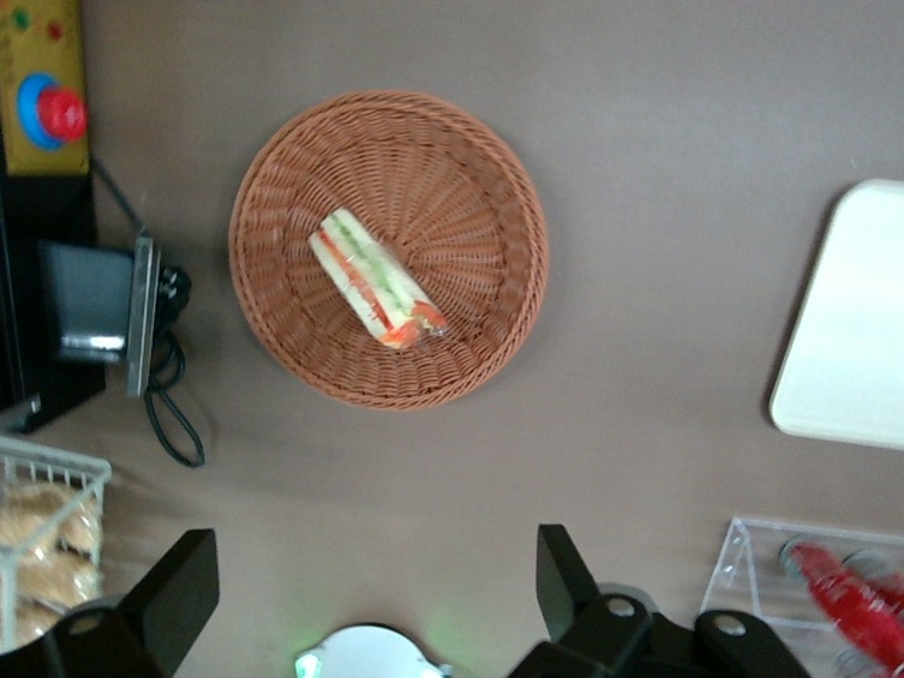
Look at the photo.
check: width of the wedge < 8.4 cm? Yes
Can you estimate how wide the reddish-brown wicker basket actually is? It's about 29.2 cm across.
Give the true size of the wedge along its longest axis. 14.6 cm, roughly.
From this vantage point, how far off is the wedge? Roughly 46.6 cm.
